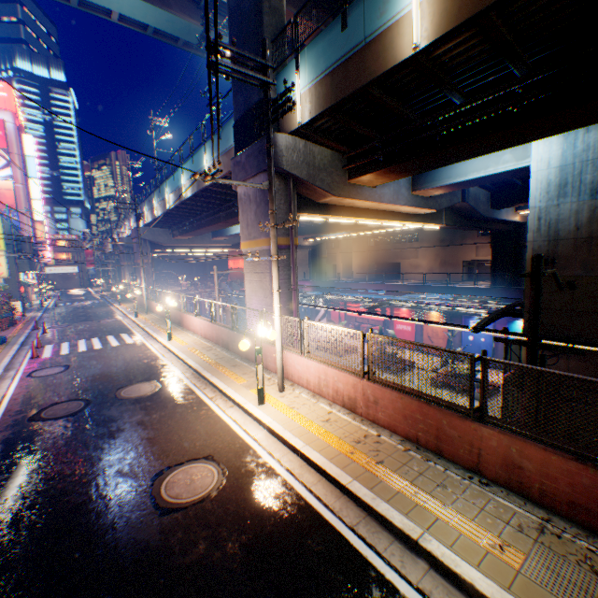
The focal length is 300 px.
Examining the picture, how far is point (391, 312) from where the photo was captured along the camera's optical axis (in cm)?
3409

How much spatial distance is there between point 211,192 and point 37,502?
68.7 ft

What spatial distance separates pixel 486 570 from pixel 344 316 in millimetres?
36534

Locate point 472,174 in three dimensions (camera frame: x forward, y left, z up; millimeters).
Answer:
(15156, -8786, 6323)

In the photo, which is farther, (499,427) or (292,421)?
(292,421)

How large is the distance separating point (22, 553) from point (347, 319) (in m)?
37.0

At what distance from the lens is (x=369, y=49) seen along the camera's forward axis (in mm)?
8961

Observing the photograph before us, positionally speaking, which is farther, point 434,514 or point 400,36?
point 400,36

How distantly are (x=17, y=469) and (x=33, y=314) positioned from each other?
1180 inches

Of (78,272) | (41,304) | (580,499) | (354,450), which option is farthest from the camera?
(78,272)

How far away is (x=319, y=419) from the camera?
7613mm

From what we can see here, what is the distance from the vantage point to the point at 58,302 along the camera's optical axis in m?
41.9

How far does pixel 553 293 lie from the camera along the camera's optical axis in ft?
42.8

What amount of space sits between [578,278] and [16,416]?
2068cm

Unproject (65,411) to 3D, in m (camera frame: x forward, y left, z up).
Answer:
(9.02, 7.04, -3.40)

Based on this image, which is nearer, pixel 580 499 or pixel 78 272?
pixel 580 499

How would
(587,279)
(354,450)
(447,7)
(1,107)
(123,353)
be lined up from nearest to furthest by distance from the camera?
1. (354,450)
2. (447,7)
3. (587,279)
4. (123,353)
5. (1,107)

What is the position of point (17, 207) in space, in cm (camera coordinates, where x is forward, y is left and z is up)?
(4662, 4393, 1421)

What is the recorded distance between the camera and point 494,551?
13.2 feet

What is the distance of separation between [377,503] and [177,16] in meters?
32.7

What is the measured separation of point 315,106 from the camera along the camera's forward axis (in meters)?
11.1

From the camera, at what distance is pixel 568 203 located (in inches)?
486

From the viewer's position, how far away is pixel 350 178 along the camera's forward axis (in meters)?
14.5
